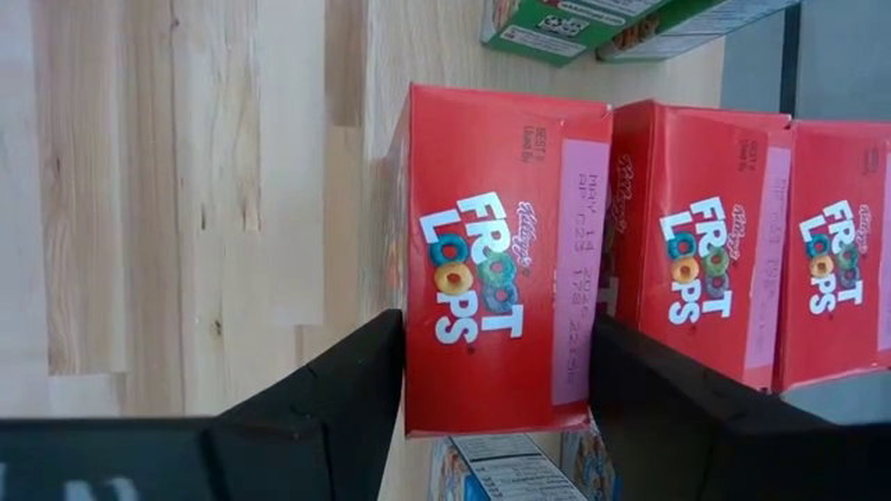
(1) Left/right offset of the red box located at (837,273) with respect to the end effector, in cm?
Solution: Right by 9.2cm
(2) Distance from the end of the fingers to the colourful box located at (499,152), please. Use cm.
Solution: 4.4cm
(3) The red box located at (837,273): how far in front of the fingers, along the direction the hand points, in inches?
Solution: 0.5in
